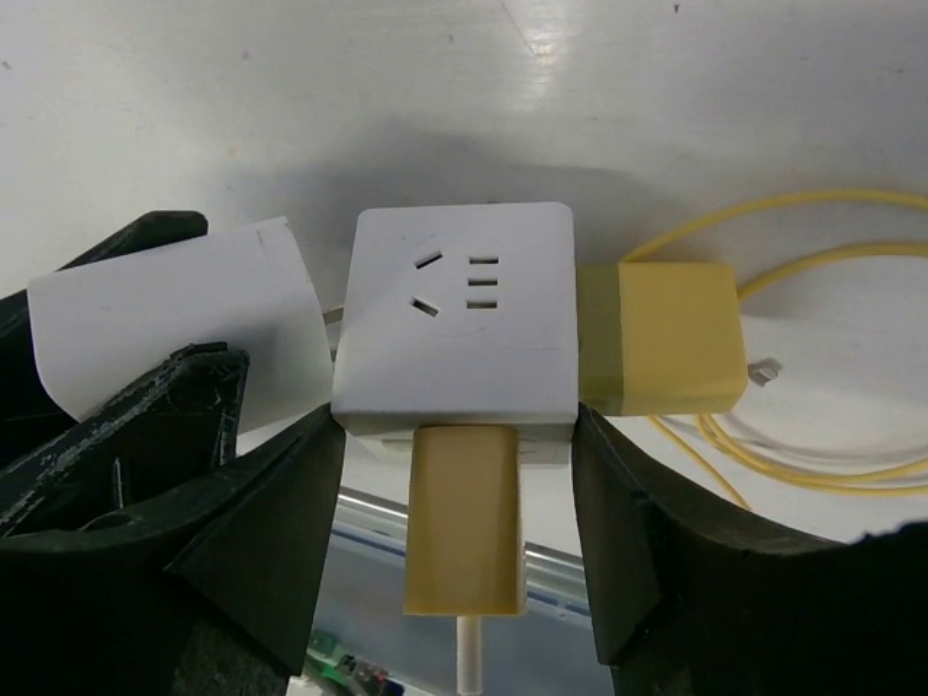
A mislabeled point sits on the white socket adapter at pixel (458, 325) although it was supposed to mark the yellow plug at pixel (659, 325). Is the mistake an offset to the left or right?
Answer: left
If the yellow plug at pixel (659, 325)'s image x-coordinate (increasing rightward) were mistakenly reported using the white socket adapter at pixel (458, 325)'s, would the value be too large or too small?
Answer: too small
